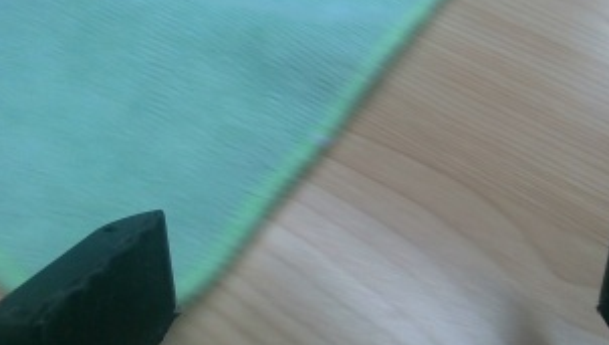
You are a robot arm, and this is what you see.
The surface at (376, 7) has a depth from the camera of 176 mm.
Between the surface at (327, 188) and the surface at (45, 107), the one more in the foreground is the surface at (327, 188).
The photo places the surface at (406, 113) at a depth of 147 mm.
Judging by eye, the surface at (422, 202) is 130 mm from the camera.
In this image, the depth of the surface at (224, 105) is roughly 155 mm.
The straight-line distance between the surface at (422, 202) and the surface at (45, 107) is 132 mm.
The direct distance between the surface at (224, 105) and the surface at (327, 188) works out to 48 mm.
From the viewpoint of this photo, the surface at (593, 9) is 167 mm away.
